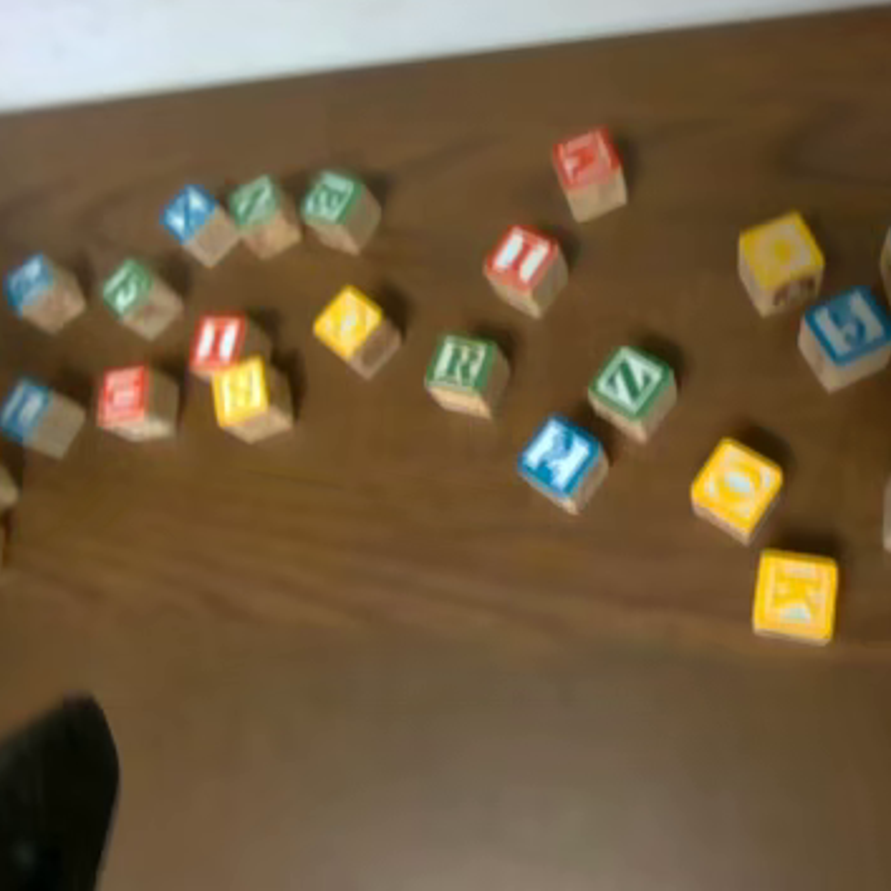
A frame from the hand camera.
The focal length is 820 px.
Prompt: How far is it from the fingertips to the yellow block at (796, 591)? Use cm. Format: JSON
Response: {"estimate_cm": 26.8}

